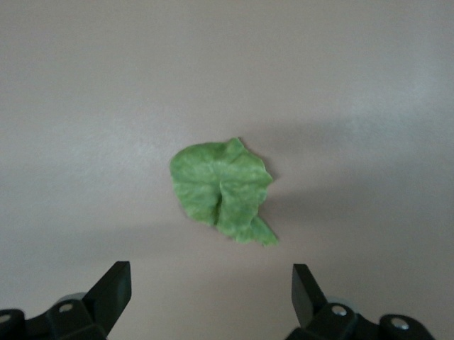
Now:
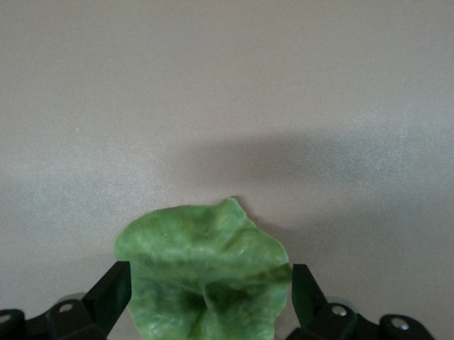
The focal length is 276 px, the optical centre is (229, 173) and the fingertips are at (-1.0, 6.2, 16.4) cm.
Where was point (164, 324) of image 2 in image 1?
[198, 206]
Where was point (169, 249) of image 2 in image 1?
[201, 164]
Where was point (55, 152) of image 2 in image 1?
[135, 112]
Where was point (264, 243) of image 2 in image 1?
[252, 159]
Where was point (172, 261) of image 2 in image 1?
[203, 170]
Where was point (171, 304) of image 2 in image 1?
[202, 194]
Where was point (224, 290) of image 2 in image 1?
[231, 185]
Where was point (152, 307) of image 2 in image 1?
[192, 197]
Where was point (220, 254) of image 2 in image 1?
[229, 165]
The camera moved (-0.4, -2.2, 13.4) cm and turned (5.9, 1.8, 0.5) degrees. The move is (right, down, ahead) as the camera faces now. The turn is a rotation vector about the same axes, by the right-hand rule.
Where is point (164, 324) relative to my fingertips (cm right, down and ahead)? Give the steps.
Same point in image 1: (198, 206)
Lens distortion: small
Without the rotation = (198, 206) rotated by (-5.9, -1.8, -0.5) degrees = (189, 236)
Disparity in y = 236 - 324 = -88 px
Pixels from centre = 236 - 173 = 63 px
Depth = (focal length × move down - pixels from centre × move ahead) / disparity = (276 × (-2.2) - 63 × 13.4) / (-88) = (-607.2 - 844.2) / (-88) = -1451.4 / (-88) = 16.5 cm
Right of the camera ≈ -3.9 cm
Down from the camera ≈ 9.2 cm
From the fingertips = (right, down, depth) - fingertips = (-3.9, 9.2, 16.5) - (-1.0, 6.2, 16.4) = (-2.9, 3.0, 0.1) cm
Would closing now pinch that exact spot? no
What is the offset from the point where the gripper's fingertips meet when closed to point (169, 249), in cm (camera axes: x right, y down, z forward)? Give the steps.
Same point in image 1: (201, 164)
Lens distortion: small
Without the rotation = (201, 164) rotated by (-5.9, -1.8, -0.5) degrees = (192, 193)
Disparity in y = 193 - 249 = -56 px
Pixels from centre = 193 - 173 = 20 px
Depth = (focal length × move down - pixels from centre × move ahead) / disparity = (276 × (-2.2) - 20 × 13.4) / (-56) = (-607.2 - 268) / (-56) = -875.2 / (-56) = 15.6 cm
Right of the camera = (x - centre x) × depth / focal length = (169 - 229) × 15.6 / 276 = -3.4 cm
Down from the camera = (y - centre y) × depth / focal length = (249 - 173) × 15.6 / 276 = 4.3 cm
From the fingertips = (right, down, depth) - fingertips = (-3.4, 4.3, 15.6) - (-1.0, 6.2, 16.4) = (-2.4, -1.9, -0.8) cm
Would closing now pinch that exact spot? no
